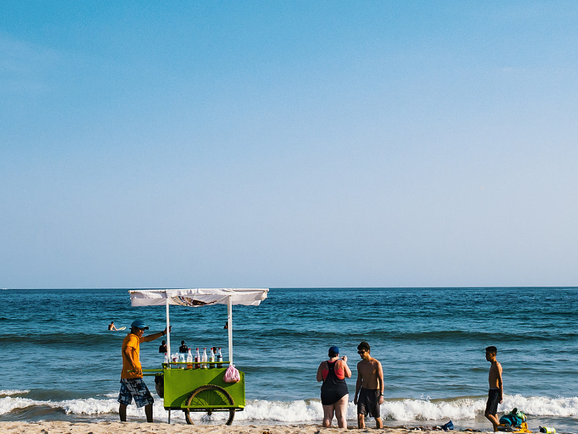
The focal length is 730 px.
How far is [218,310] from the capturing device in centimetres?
5740

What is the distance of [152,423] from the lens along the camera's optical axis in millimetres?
13119

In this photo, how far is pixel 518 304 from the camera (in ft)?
212

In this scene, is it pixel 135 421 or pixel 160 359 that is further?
pixel 160 359

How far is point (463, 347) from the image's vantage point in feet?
102

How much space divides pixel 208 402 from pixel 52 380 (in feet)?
31.3

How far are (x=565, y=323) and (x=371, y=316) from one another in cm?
1188

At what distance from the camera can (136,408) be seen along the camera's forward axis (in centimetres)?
1692

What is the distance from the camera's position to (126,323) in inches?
1962

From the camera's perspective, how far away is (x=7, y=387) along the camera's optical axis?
19702 mm

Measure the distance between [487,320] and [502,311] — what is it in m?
9.00

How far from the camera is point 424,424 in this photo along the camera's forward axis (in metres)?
15.4

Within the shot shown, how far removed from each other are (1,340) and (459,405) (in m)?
23.0

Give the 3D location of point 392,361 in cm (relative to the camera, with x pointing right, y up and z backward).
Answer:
(356, -516, -2617)

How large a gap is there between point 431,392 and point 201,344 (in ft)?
52.9

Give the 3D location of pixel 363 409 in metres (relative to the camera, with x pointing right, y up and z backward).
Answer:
(1.30, -3.48, -13.25)

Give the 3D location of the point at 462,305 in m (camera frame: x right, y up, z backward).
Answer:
(14.38, -7.61, -63.32)

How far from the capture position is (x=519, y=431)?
1229 centimetres

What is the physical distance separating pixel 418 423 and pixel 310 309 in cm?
4434
